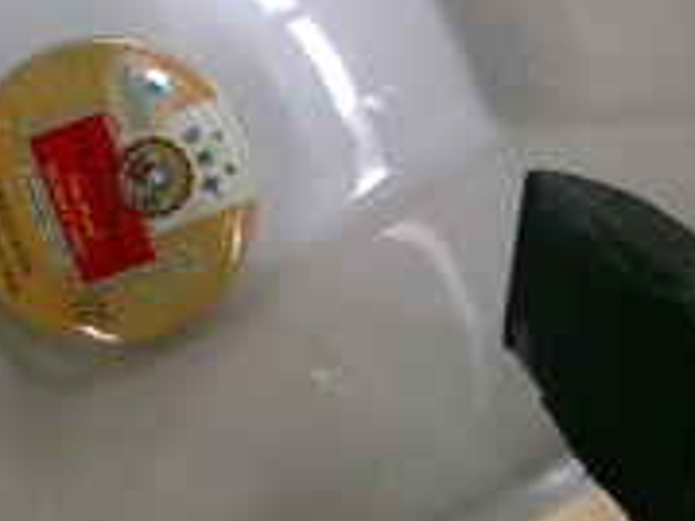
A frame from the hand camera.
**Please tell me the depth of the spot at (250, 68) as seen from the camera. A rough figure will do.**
Around 210 mm.

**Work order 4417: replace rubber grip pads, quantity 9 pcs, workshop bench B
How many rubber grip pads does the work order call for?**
The work order calls for 9 pcs.

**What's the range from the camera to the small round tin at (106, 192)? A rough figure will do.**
The depth is 179 mm.

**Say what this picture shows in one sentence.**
A blurry close-up shows a round gold tin on a shiny pale surface, with a black gripper finger at the right.

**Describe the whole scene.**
A round, shiny gold tin with a red label lies at the left on a glossy white or pale grey surface that looks like a plastic tray or bin. A dark gripper finger reaches in from the right. Bright reflections show on the pale surface, and the picture is rather blurry.

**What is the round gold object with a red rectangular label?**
A round tin

